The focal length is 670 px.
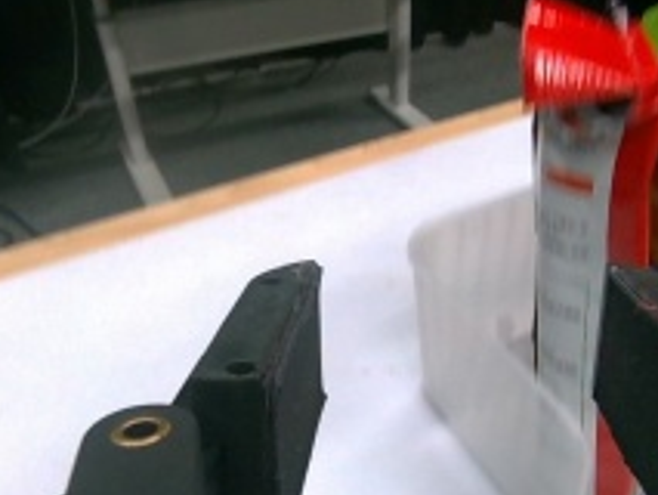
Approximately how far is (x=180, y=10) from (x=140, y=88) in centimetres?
51.7

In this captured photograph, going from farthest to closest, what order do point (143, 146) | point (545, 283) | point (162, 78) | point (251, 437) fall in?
1. point (162, 78)
2. point (143, 146)
3. point (545, 283)
4. point (251, 437)

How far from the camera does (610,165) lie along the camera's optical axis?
167 millimetres

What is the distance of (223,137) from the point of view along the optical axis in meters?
1.940

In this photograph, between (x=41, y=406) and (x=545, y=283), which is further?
(x=41, y=406)

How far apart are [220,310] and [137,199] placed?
1.377 m

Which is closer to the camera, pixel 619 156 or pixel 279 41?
pixel 619 156

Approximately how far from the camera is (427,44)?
7.979 ft

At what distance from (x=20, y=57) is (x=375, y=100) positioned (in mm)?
981

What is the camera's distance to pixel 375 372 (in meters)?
0.351

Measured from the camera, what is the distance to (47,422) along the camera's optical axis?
0.339 meters

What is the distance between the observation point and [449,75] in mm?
2227

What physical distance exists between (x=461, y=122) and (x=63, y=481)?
17.08 inches

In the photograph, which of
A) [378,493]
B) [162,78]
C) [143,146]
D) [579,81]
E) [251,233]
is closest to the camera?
[579,81]

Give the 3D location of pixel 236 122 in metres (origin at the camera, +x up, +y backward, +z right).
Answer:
(0.361, -2.004, -0.263)

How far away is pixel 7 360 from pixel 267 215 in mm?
182

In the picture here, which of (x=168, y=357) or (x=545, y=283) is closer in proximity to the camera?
(x=545, y=283)

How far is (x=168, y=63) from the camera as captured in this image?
1.746 metres

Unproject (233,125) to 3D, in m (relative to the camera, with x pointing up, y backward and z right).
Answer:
(0.350, -1.993, -0.270)

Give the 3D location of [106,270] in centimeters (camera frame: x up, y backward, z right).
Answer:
(-1.5, -43.0, -13.6)

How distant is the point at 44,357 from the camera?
0.374 meters

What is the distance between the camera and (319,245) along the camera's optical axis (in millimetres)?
440

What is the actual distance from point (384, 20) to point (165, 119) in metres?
0.699
